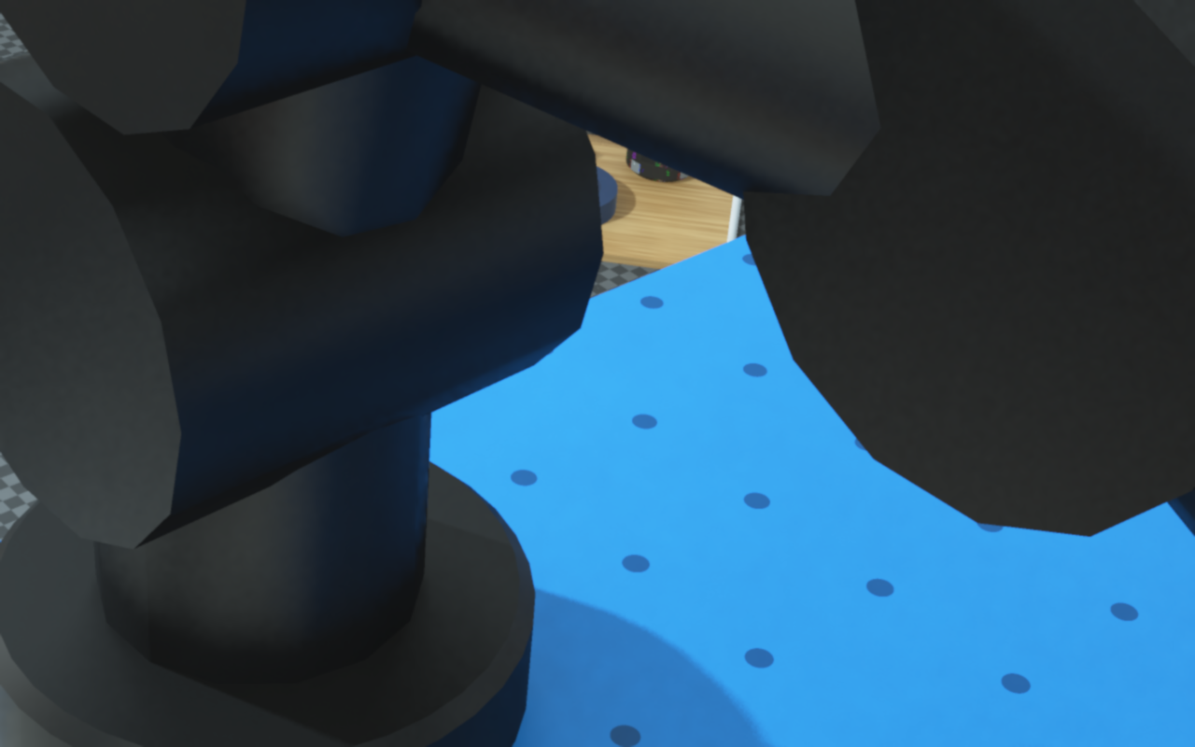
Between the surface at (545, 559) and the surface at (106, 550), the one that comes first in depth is the surface at (106, 550).
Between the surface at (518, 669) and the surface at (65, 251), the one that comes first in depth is the surface at (65, 251).
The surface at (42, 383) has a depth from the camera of 41.8cm.
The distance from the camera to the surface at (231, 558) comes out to 44.3cm.
